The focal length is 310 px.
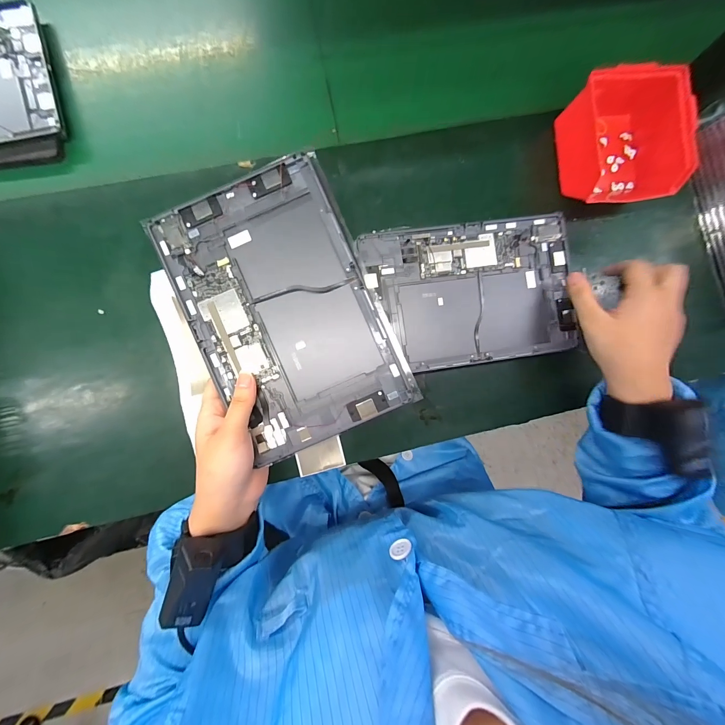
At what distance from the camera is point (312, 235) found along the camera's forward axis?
0.968 ft

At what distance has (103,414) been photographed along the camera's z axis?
0.359 meters

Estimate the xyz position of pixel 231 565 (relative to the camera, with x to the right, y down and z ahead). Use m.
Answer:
(-0.117, 0.182, 0.274)

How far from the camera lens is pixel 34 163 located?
14.19 inches

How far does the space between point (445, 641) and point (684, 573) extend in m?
0.172

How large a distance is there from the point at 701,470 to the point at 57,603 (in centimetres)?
167.7

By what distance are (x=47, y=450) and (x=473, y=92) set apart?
0.683 m

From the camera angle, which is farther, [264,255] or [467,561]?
[264,255]

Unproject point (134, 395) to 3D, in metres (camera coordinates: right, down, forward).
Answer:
(-0.271, 0.039, 0.364)

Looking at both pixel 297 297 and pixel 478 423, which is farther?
pixel 478 423

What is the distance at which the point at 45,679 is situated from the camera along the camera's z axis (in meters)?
0.979

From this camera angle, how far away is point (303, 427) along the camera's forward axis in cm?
29.2

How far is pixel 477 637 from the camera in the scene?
0.600ft

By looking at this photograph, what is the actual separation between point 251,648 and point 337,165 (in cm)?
47.5

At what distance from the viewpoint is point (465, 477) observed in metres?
0.503

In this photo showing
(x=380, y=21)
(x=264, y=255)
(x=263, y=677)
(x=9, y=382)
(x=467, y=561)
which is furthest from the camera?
(x=380, y=21)

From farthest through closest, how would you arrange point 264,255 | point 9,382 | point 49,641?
point 49,641 → point 9,382 → point 264,255

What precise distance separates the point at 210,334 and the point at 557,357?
40.5 cm

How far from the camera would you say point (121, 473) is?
357 mm

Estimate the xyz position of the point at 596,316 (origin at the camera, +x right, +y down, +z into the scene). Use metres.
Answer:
(0.245, -0.048, 0.320)

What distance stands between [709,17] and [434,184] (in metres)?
0.357

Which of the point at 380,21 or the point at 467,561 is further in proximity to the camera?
the point at 380,21

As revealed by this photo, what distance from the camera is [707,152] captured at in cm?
39.5
